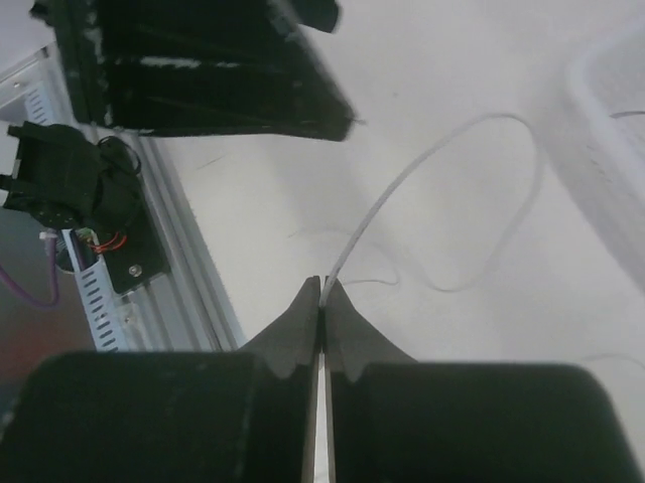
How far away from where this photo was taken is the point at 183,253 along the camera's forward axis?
44.9 cm

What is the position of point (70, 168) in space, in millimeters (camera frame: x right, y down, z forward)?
(-230, -71, 353)

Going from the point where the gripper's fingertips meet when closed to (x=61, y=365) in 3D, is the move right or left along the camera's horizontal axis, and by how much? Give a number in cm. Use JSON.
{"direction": "left", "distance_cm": 2.2}

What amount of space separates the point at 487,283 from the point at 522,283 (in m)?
0.032

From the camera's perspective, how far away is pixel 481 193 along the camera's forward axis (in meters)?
0.400

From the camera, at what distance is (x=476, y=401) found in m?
0.032

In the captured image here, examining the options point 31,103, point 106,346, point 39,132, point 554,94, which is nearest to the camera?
point 39,132

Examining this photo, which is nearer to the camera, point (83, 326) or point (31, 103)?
point (83, 326)

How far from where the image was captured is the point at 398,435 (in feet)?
0.100

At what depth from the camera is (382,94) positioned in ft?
1.468

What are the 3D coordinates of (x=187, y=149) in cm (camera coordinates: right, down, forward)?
(-16.7, -12.0, 48.2)

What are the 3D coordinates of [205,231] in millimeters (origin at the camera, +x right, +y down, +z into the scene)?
(-136, -17, 450)

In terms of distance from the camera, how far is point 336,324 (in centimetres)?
10.0

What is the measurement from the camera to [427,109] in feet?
1.418

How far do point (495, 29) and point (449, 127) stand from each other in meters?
0.131

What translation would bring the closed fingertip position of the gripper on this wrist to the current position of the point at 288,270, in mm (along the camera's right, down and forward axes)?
(-36, 7, 271)

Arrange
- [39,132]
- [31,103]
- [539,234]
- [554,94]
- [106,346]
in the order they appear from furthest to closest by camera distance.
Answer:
1. [31,103]
2. [106,346]
3. [554,94]
4. [539,234]
5. [39,132]

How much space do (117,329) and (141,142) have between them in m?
0.234

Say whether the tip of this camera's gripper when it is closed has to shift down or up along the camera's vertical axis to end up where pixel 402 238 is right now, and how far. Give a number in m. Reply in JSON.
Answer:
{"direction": "up", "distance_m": 0.026}

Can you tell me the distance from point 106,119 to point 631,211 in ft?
1.428

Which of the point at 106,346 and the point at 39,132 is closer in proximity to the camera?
the point at 39,132

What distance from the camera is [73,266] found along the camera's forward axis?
0.476 meters

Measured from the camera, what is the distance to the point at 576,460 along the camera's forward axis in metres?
0.029

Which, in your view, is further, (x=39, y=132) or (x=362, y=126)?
(x=362, y=126)

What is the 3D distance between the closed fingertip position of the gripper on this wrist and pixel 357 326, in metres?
0.052

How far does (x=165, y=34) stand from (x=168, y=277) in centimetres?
37.1

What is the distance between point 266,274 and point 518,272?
25.3 cm
